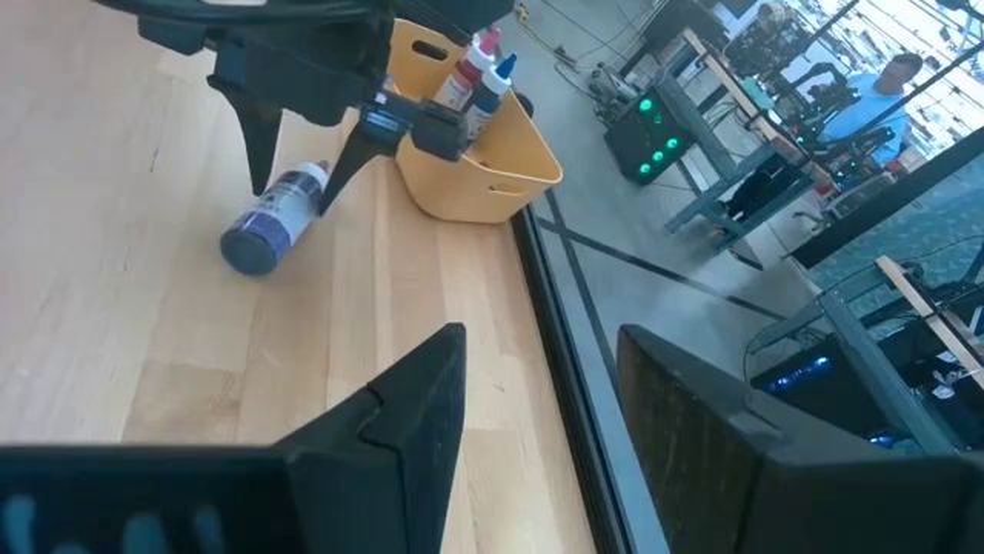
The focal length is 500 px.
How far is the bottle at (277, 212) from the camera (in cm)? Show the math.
True span ~ 3.1 cm
Endpoints: (260, 197), (300, 233)
Span in pixels = sqrt((300 - 260)**2 + (233 - 197)**2) = 54 px
Depth = focal length * true span / span in pixels = 500 * 3.1 / 54 = 28.7 cm
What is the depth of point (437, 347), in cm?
9.4
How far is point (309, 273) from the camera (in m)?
0.33
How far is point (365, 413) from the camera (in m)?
0.07
